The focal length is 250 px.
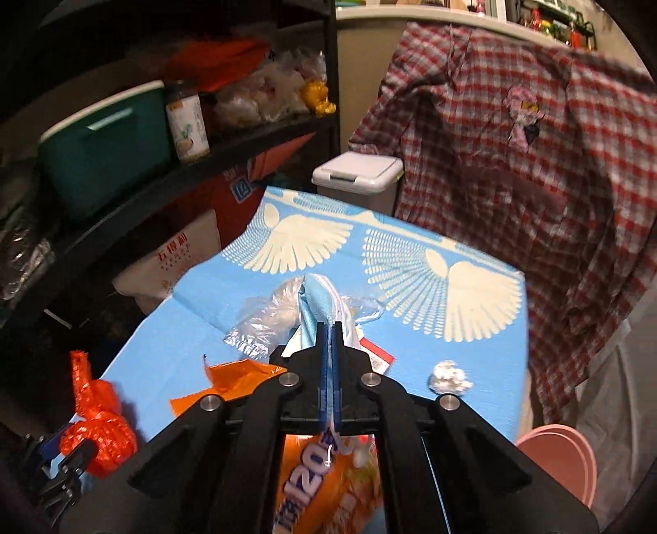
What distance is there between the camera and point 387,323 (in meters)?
0.299

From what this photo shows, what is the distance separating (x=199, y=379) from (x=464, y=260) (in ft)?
1.327

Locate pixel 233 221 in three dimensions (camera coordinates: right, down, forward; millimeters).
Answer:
(-225, -114, 564)

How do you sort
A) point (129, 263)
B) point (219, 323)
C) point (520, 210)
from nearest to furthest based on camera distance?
point (219, 323)
point (129, 263)
point (520, 210)

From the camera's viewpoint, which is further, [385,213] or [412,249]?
[385,213]

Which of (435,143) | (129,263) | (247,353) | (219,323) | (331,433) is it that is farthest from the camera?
(435,143)

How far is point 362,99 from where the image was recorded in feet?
2.026

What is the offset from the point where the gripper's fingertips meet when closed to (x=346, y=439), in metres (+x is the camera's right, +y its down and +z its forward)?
(0.012, 0.088, 0.025)

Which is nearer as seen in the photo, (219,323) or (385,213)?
(219,323)

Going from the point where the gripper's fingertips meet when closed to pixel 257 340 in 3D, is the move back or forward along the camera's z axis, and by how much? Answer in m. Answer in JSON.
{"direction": "forward", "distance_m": 0.093}

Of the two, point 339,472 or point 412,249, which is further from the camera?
point 412,249

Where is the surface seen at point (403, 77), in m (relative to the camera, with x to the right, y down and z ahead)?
(0.190, -0.486, 0.481)

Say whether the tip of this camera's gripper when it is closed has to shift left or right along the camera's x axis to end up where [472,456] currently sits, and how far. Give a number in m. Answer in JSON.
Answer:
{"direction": "right", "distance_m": 0.035}

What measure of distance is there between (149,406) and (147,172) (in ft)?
1.140

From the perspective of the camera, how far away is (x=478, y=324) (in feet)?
0.919

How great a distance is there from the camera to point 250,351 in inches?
8.43

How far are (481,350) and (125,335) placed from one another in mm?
663

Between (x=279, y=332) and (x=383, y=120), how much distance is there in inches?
25.09

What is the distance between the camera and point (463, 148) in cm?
51.6

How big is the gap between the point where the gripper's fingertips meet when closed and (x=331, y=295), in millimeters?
28

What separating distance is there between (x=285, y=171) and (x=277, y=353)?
63.9cm

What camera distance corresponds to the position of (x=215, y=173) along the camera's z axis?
40.2 centimetres

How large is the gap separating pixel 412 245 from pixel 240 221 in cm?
40.6

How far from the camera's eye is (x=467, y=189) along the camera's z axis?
1.890 feet

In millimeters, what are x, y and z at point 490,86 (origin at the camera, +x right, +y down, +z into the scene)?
(379, -428, 380)

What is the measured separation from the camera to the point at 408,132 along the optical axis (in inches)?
23.44

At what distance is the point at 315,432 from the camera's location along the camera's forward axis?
0.064 metres
